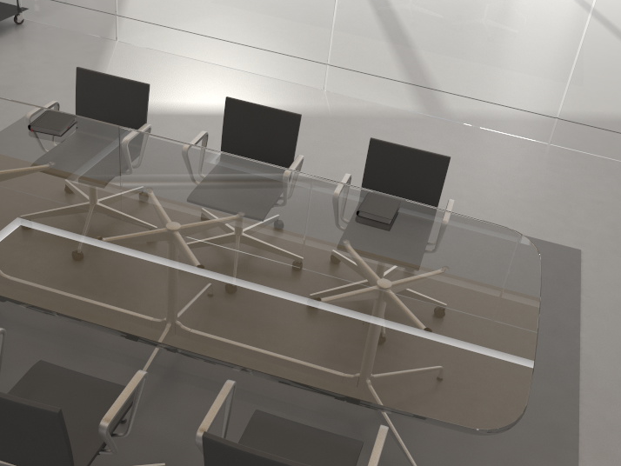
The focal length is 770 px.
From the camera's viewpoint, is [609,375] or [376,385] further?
[609,375]

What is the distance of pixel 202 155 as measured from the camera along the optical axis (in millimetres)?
3735

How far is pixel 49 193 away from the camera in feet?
10.8

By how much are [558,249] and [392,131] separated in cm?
173

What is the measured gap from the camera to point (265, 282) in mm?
2954

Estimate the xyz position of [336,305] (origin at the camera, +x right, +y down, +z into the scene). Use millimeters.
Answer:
(96, 272, 2881)

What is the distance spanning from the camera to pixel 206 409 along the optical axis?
334 centimetres

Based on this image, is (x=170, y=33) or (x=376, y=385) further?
(x=170, y=33)

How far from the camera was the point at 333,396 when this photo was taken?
250cm

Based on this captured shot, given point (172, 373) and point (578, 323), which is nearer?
point (172, 373)

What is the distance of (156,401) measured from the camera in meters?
3.35

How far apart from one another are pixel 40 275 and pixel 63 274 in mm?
80

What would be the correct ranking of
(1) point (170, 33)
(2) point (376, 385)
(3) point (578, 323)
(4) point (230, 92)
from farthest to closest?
(1) point (170, 33)
(4) point (230, 92)
(3) point (578, 323)
(2) point (376, 385)

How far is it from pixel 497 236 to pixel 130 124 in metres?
2.08

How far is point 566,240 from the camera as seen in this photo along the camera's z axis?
4875 mm

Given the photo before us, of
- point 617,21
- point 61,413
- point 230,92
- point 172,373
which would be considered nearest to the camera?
point 61,413

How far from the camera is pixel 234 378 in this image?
3513 mm

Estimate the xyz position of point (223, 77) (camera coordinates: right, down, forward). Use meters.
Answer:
(-0.71, -1.27, 6.40)

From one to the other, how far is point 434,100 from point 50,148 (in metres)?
3.44

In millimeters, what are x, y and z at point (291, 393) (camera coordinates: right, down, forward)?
(-84, 725, 3473)

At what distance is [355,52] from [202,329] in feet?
13.1

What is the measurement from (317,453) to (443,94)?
13.4 feet

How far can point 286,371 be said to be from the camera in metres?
2.56
